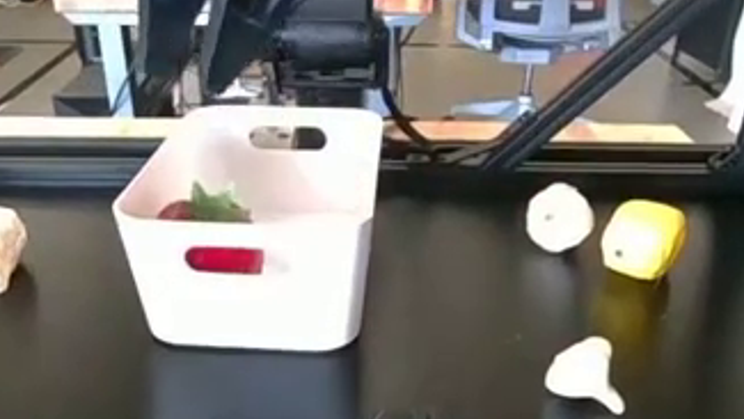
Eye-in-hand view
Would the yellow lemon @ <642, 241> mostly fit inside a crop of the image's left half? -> no
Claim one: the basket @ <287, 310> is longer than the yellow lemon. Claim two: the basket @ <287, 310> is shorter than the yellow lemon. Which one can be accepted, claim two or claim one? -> claim one
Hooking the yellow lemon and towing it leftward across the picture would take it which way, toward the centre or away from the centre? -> toward the centre
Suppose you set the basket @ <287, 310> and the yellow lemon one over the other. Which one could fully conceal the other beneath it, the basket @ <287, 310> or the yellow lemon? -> the basket
